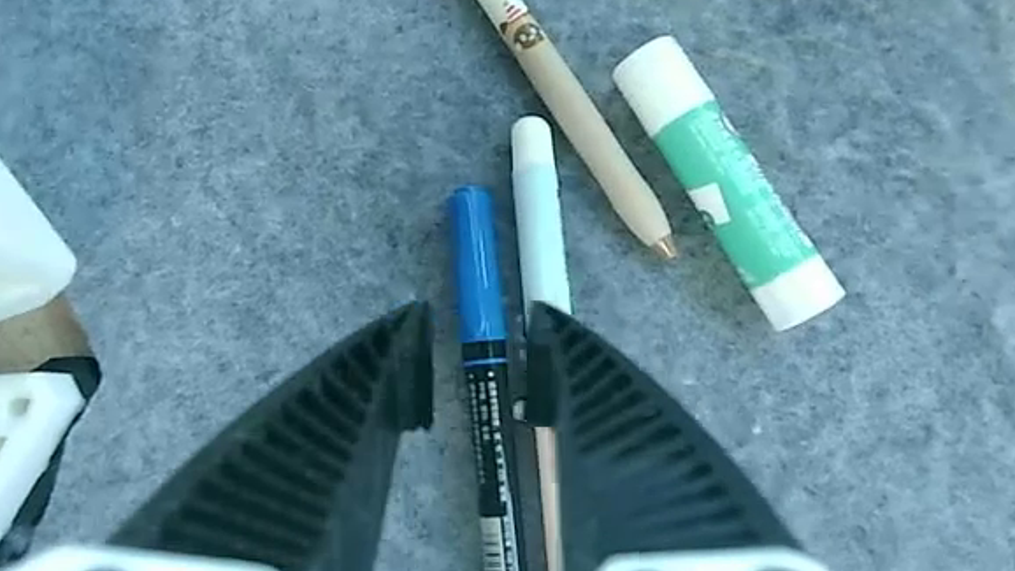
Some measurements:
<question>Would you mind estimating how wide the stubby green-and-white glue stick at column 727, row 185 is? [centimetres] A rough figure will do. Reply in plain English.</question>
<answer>The width across the stubby green-and-white glue stick at column 727, row 185 works out to 2 centimetres.</answer>
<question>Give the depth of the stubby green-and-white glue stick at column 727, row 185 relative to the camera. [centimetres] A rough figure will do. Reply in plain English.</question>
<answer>The stubby green-and-white glue stick at column 727, row 185 lies at roughly 20 centimetres from the camera.</answer>
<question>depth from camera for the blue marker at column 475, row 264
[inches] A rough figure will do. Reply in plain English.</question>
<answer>The depth of the blue marker at column 475, row 264 is 8 inches.</answer>
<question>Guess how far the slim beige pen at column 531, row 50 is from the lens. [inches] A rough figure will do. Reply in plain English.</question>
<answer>From where the picture was taken, the slim beige pen at column 531, row 50 is about 9 inches away.</answer>
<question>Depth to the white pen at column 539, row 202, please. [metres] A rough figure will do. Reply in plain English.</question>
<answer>The distance from the camera to the white pen at column 539, row 202 is 0.21 metres.</answer>
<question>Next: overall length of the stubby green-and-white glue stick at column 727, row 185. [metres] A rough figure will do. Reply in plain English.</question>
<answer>The longest side of the stubby green-and-white glue stick at column 727, row 185 is approximately 0.08 metres.</answer>
